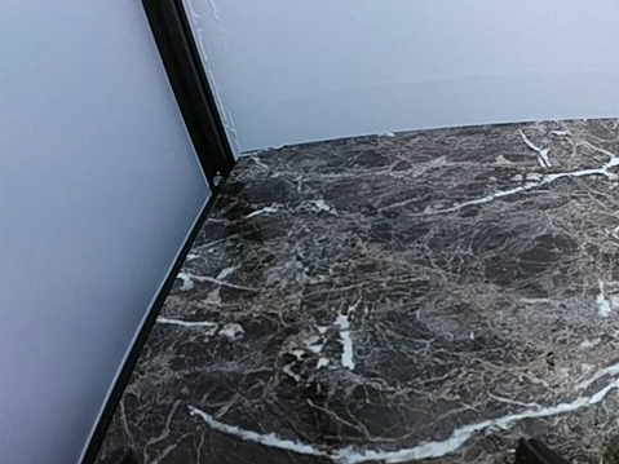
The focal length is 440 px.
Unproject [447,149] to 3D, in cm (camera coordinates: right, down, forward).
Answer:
(12.2, -7.4, 37.5)

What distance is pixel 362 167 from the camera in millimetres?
382

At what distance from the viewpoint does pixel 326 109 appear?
1.484ft

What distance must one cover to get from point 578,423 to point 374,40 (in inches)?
14.45

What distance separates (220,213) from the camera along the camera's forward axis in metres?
0.376

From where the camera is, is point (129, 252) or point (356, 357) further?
point (129, 252)

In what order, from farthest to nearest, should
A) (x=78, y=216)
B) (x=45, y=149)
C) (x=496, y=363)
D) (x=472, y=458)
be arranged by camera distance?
(x=78, y=216), (x=45, y=149), (x=496, y=363), (x=472, y=458)

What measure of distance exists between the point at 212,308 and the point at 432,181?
0.193m

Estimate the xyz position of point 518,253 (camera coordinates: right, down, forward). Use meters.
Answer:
(0.131, 0.013, 0.257)

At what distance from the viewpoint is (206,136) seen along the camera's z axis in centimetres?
47.0

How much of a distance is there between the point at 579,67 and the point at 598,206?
0.622ft

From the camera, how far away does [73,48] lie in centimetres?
28.7

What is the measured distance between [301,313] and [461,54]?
0.300 metres

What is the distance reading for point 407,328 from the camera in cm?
23.5

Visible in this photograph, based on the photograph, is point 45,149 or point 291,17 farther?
point 291,17

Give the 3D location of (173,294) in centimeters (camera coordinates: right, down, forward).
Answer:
(-9.7, 4.4, 30.5)

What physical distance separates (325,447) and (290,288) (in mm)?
114

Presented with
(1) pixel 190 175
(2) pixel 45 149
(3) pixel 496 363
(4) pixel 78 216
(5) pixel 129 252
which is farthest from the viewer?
(1) pixel 190 175

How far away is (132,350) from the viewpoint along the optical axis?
273mm

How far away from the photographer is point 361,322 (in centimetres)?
24.6

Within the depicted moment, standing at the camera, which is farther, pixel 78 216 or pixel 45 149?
pixel 78 216

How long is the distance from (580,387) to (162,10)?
0.456 metres

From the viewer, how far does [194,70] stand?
429mm
